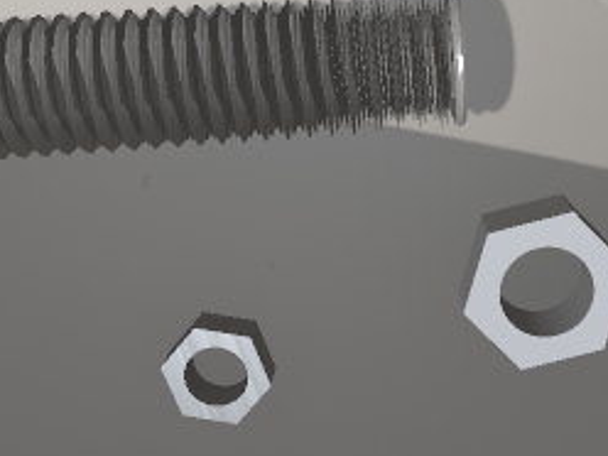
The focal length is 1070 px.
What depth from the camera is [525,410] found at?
0.15 m

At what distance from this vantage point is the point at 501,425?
0.497 ft

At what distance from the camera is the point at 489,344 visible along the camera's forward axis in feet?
0.49

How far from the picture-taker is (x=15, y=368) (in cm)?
15.5

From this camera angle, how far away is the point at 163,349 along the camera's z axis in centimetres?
15.2

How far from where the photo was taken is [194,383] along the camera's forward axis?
0.490 ft

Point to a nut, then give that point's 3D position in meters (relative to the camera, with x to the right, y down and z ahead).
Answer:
(209, 393), at (-0.013, 0.023, 0.150)

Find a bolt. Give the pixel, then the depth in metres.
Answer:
[109,84], 0.122 metres

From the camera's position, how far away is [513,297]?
14.6 centimetres

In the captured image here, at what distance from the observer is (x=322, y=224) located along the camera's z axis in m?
0.15
